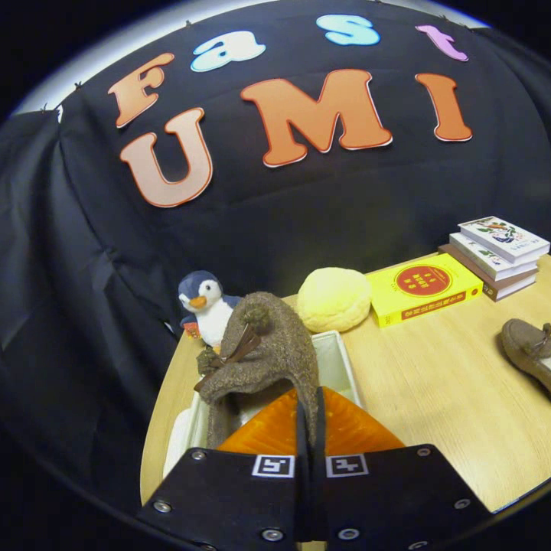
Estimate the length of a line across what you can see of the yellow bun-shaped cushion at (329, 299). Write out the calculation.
Physical size ≈ 14.7 cm
Edge pixels: (297, 299), (370, 299)
Size in pixels = 370 − 297 = 73 px
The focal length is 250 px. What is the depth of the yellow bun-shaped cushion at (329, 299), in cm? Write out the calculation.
Distance from the camera = focal length × physical size / size in pixels = 250 × 14.7 / 73 = 50.3 cm
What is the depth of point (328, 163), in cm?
59.4
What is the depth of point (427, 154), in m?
0.58
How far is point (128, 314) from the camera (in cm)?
76.5
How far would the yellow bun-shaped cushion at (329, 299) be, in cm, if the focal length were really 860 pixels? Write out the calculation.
Distance from the camera = focal length × physical size / size in pixels = 860 × 14.7 / 73 = 173.2 cm
